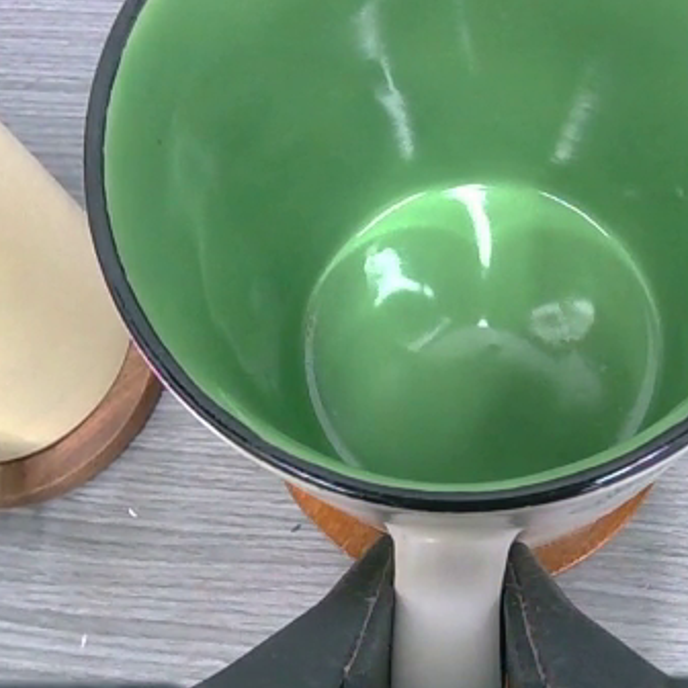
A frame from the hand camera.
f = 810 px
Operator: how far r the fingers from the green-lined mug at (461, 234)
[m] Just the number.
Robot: 0.068
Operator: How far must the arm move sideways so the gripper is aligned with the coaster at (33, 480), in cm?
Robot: left: 11.3
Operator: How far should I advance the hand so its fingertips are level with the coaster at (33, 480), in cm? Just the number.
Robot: 5.1
